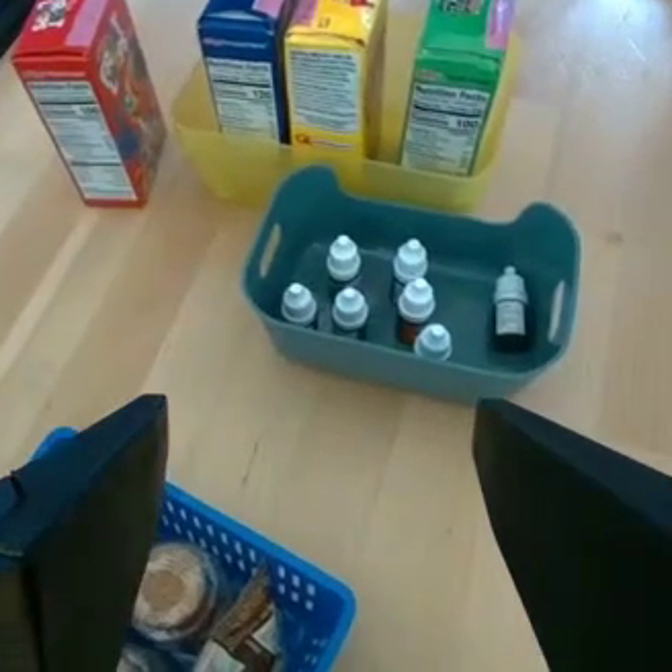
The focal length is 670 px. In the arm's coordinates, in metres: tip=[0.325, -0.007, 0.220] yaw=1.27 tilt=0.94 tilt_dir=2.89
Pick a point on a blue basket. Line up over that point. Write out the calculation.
Blue basket: pixel (314, 599)
Where the gripper would land: (319, 615)
Error right in the picture ≈ -0.002 m
Error up in the picture ≈ 0.006 m
Picture right, in the arm's axes = (cos(yaw), sin(yaw)) = (cos(1.27), sin(1.27)) = (0.296, 0.955)
Picture up, in the arm's axes = (-sin(yaw), cos(yaw)) = (-0.955, 0.296)
Move = error right × picture right + error up × picture up = -0.002 × (0.296, 0.955) + 0.006 × (-0.955, 0.296) = (-0.006, 0.000) m
Goal = tip + move = (0.325, -0.007) + (-0.006, 0.000) = (0.319, -0.007) m
Distance to move = √((-0.006)² + 0.000²) = 0.006 m
Lined up before the move (within 0.02 m)? 0.006 < 0.02, so yes
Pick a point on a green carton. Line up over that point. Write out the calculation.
Green carton: pixel (472, 3)
Where the gripper would land: (319, 615)
Error right in the picture ≈ 0.087 m
Error up in the picture ≈ 0.252 m
Picture right, in the arm's axes = (cos(yaw), sin(yaw)) = (cos(1.27), sin(1.27)) = (0.296, 0.955)
Picture up, in the arm's axes = (-sin(yaw), cos(yaw)) = (-0.955, 0.296)
Move = error right × picture right + error up × picture up = 0.087 × (0.296, 0.955) + 0.252 × (-0.955, 0.296) = (-0.215, 0.158) m
Goal = tip + move = (0.325, -0.007) + (-0.215, 0.158) = (0.110, 0.151) m
Distance to move = √((-0.215)² + 0.158²) = 0.267 m
Lined up before the move (within 0.02 m)? 0.267 ≥ 0.02, so no
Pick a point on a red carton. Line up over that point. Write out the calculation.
Red carton: pixel (76, 58)
Where the gripper would land: (319, 615)
Error right in the picture ≈ -0.110 m
Error up in the picture ≈ 0.250 m
Picture right, in the arm's axes = (cos(yaw), sin(yaw)) = (cos(1.27), sin(1.27)) = (0.296, 0.955)
Picture up, in the arm's axes = (-sin(yaw), cos(yaw)) = (-0.955, 0.296)
Move = error right × picture right + error up × picture up = -0.110 × (0.296, 0.955) + 0.250 × (-0.955, 0.296) = (-0.271, -0.031) m
Goal = tip + move = (0.325, -0.007) + (-0.271, -0.031) = (0.054, -0.038) m
Distance to move = √((-0.271)² + (-0.031)²) = 0.273 m
Lined up before the move (within 0.02 m)? 0.273 ≥ 0.02, so no
